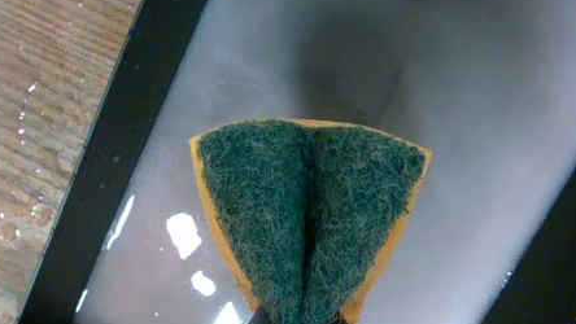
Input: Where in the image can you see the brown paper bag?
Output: Not in frame
Input: Kindly provide the distance between point <439, 197> and point <112, 276>. Measure in centimeters. Round it.
Output: 15
Input: Is point <544, 153> less than 40 centimeters away from where the picture was taken? True or false?
Output: True
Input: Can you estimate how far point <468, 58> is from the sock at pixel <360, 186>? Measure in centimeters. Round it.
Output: Not found
Input: Point to the green-and-orange sponge.
Output: <308, 210>
